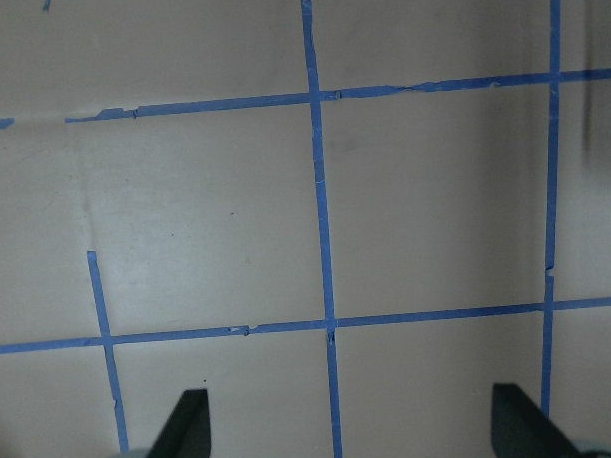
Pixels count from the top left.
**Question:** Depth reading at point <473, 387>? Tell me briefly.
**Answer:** It's roughly 52.2 cm from the lens.

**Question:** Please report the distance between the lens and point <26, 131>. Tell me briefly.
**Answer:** I'd estimate 46.9 cm.

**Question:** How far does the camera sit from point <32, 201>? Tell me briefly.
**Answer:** 48.4 cm, roughly.

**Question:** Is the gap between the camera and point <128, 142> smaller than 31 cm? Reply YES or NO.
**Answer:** NO

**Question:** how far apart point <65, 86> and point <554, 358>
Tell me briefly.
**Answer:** I get 59.0 cm.

